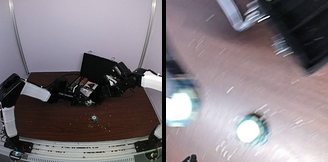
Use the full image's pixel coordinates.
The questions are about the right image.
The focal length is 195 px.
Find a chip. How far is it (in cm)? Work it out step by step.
Location: (250, 129)
Edges: (235, 129), (268, 129)
Size in the image = 268 - 235 = 33 px
Physical size ≈ 4.4 cm
Distance = focal length × physical size / size in the image = 195 × 4.4 / 33 = 26.0 cm
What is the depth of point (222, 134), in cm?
27.6
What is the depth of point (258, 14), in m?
0.266
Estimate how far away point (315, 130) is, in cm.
23.1
